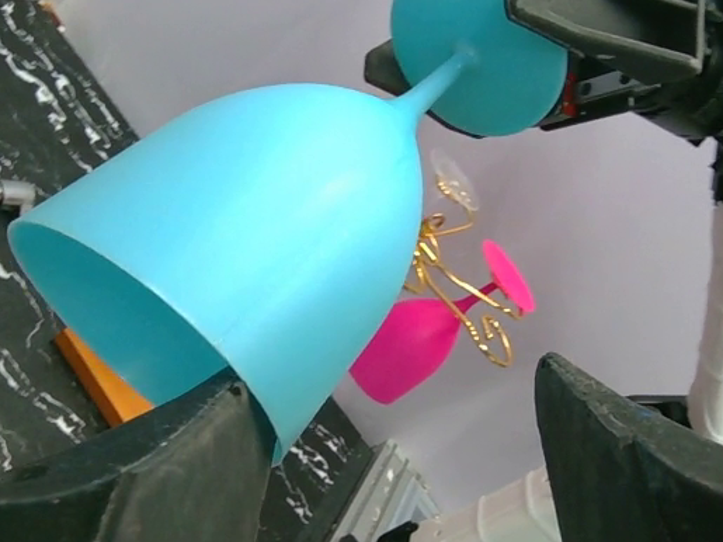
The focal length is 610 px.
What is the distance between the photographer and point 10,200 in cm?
58.8

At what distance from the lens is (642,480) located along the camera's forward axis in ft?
0.249

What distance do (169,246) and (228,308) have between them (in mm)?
17

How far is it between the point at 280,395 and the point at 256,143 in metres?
0.058

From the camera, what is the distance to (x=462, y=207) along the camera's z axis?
1.844ft

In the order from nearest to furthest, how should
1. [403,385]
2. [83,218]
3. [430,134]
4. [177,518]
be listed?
[177,518] → [83,218] → [403,385] → [430,134]

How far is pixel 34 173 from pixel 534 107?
1.908 feet

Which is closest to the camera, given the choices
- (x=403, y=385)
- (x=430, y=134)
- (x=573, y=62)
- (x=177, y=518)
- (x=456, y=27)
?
(x=177, y=518)

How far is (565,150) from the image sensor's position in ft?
2.165

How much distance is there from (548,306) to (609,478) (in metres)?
0.664

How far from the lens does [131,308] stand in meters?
0.168

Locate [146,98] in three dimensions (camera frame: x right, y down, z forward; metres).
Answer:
(-0.283, -0.228, 0.839)

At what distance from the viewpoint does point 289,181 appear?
0.141m

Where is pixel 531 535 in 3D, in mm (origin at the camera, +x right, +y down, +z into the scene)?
(138, 215, 475)

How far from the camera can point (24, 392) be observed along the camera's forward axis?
51.8 centimetres

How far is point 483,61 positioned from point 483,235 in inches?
19.76

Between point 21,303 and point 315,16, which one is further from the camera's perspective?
point 315,16

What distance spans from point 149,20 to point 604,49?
0.737m

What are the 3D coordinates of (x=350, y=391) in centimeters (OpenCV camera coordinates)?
(-1.4, 17.1, 86.4)

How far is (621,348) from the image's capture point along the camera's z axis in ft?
2.349

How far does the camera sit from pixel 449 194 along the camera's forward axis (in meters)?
0.552

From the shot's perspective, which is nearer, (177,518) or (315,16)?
(177,518)

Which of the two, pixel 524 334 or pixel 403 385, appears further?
pixel 524 334
